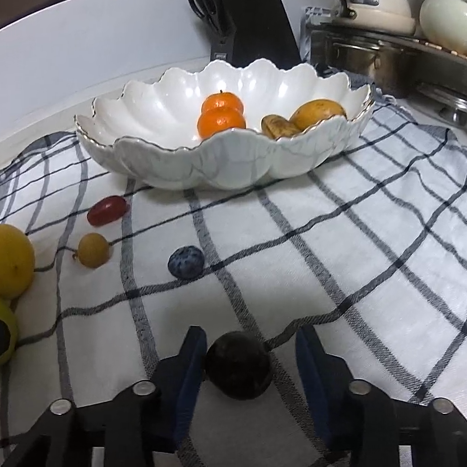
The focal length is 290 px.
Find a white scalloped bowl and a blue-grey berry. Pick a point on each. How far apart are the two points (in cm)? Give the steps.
White scalloped bowl: pixel (153, 160), depth ≈ 15.9 cm
Blue-grey berry: pixel (185, 262), depth ≈ 16.0 cm
Difference across the image ≈ 6.4 cm
Depth difference = 16.0 - 15.9 = 0.1 cm
Distance = √(difference across the image² + depth difference²) = √(6.4² + 0.1²) = 6.4 cm
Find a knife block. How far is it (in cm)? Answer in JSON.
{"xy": [250, 25], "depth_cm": 35.6}
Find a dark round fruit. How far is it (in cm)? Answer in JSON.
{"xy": [237, 365], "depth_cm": 11.0}
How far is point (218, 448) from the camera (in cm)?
10.2
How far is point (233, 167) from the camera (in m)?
0.170
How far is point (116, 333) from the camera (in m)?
0.142
